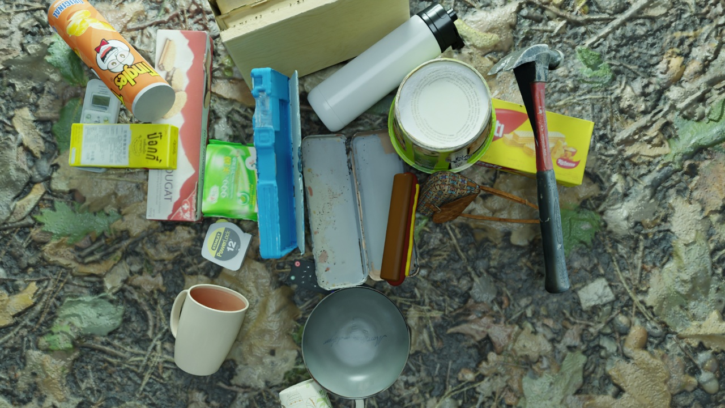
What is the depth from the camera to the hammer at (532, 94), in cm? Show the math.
Opposite edges: (539, 44), (546, 291)
Real size parallel to the image plane ≈ 32.4 cm
Size in pixels = √((546 − 539)² + (291 − 44)²) = 247 px
Focal length ≈ 520 px
Distance from the camera = focal length × real size ÷ size in pixels = 520 × 32.4 ÷ 247 = 68.2 cm
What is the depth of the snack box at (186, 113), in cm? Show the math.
Opposite edges: (185, 30), (174, 221)
Real size parallel to the image plane ≈ 27.4 cm
Size in pixels = √((185 − 174)² + (221 − 30)²) = 191 px
Distance from the camera = focal length × real size ÷ size in pixels = 520 × 27.4 ÷ 191 = 74.6 cm
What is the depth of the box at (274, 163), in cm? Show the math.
Opposite edges: (272, 68), (280, 258)
Real size parallel to the image plane ≈ 25.7 cm
Size in pixels = √((280 − 272)² + (258 − 68)²) = 190 px
Distance from the camera = focal length × real size ÷ size in pixels = 520 × 25.7 ÷ 190 = 70.3 cm
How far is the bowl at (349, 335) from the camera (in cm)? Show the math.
Opposite edges: (356, 286), (356, 400)
Real size parallel to the image plane ≈ 15.8 cm
Size in pixels = 400 − 286 = 114 px
Distance from the camera = focal length × real size ÷ size in pixels = 520 × 15.8 ÷ 114 = 72.1 cm
